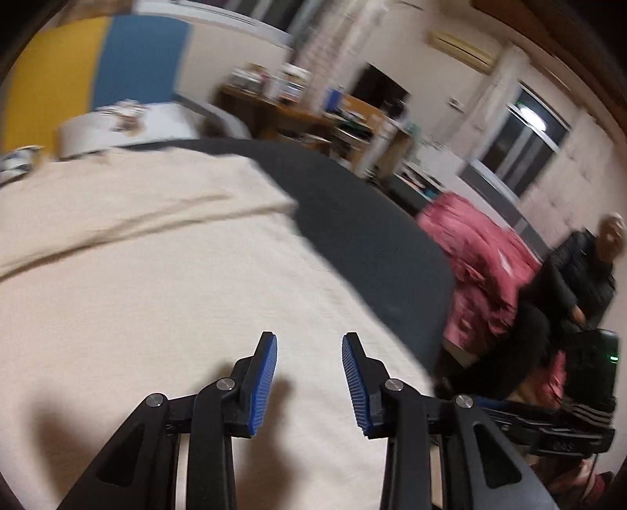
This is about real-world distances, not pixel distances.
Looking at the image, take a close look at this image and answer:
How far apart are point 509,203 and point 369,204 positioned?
260.8cm

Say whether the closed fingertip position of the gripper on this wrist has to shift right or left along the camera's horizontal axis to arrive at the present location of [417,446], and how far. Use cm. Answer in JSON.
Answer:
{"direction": "right", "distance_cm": 3.0}

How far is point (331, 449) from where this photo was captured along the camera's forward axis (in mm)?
126

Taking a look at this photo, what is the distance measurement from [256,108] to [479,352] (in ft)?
5.26

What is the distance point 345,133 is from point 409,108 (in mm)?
1483

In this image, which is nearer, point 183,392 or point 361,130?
point 183,392

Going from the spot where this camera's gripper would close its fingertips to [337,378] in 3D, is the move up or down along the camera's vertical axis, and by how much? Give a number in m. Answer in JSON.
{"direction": "down", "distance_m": 0.043}

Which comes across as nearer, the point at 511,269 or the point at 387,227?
the point at 387,227

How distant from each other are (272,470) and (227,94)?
159.2cm

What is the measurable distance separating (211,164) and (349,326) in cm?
27.1

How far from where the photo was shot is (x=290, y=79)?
1.07m

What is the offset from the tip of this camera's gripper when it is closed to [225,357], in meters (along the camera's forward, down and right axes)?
(0.015, 0.020, -0.054)

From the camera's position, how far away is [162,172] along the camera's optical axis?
0.769 feet

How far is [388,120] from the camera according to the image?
1.74 m

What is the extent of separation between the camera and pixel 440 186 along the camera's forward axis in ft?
7.21

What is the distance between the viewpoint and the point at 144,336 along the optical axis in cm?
12.7

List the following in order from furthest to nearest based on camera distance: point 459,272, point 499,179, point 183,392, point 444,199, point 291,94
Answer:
1. point 499,179
2. point 444,199
3. point 291,94
4. point 459,272
5. point 183,392

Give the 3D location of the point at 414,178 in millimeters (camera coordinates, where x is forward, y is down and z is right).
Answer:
(2298, -1032, 1152)

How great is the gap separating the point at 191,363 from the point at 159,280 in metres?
0.07

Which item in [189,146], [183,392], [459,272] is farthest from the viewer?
[459,272]

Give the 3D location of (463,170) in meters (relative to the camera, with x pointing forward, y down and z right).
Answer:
(2.074, -1.140, 1.711)

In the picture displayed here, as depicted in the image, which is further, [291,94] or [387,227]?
[291,94]

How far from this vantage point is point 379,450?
13.4 centimetres

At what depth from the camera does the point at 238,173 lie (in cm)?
29.3

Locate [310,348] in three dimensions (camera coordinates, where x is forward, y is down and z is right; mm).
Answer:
(178, 56, 2)

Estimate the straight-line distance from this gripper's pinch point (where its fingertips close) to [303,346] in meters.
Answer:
0.05

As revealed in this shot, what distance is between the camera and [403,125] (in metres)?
2.07
